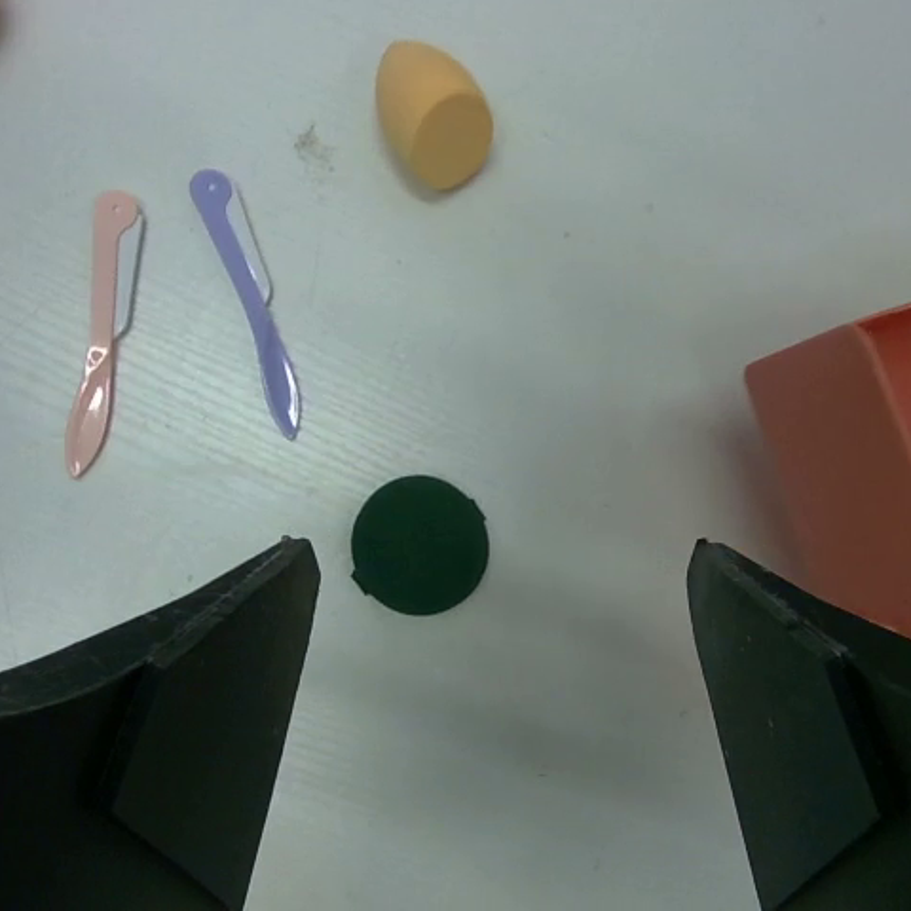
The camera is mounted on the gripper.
> From the camera's view, which side of the tan egg-shaped sponge at (431, 114) should I push, left or right, to slide it away from the pink stick at (103, 329)?
left
> Suppose someone mistakenly exchanged the positions of the dark green disc at (420, 547) and the lilac stick at (249, 302). Would the dark green disc at (420, 547) end up on the right or left of the lilac stick at (249, 302) from this camera's view?
left
> If this photo were printed on clear film and viewed from the front, would the lilac stick at (249, 302) be on the left or right of the pink stick at (103, 329)?
right
> Reading the picture as a north-up map, is the tan egg-shaped sponge at (431, 114) further north than the pink stick at (103, 329)?
yes
